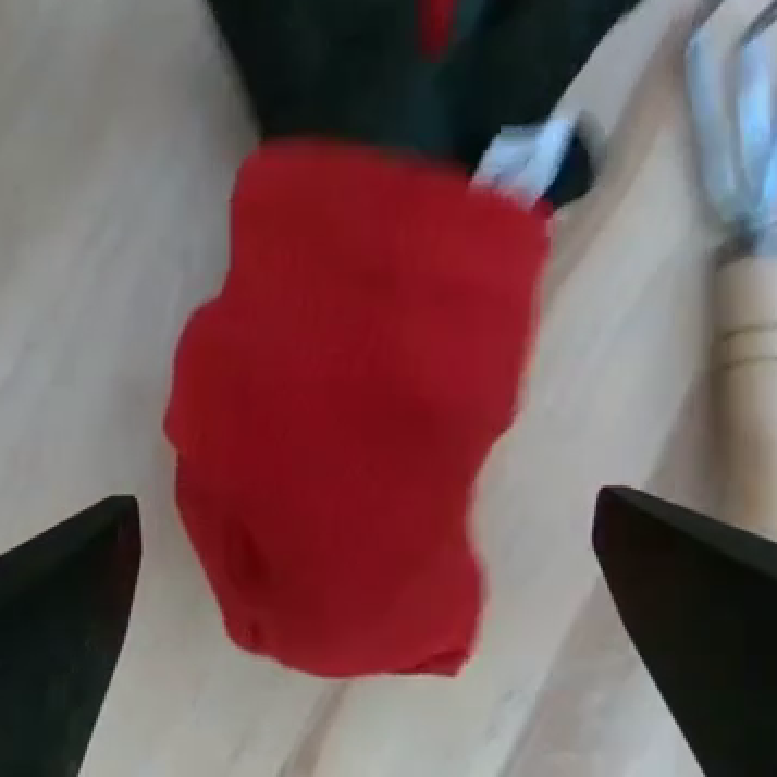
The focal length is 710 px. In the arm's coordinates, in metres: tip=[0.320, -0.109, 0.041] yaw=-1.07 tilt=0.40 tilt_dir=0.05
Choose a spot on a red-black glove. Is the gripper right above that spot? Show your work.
Red-black glove: at (344, 408)
Spot straight below the gripper: (358, 513)
Offset right in the picture ≈ -0.002 m
Offset up in the picture ≈ 0.017 m
Picture right, in the arm's axes = (cos(yaw), sin(yaw)) = (cos(-1.07), sin(-1.07)) = (0.480, -0.877)
Picture up, in the arm's axes = (-sin(yaw), cos(yaw)) = (0.877, 0.480)
Move = offset right * picture right + offset up * picture up = -0.002 * (0.480, -0.877) + 0.017 * (0.877, 0.480) = (0.014, 0.010) m
Target = tip + move = (0.320, -0.109) + (0.014, 0.010) = (0.334, -0.099) m
Length of the move = sqrt(0.014^2 + 0.010^2) = 0.017 m
Lined up (within 0.02 m)? 0.017 < 0.02, so yes
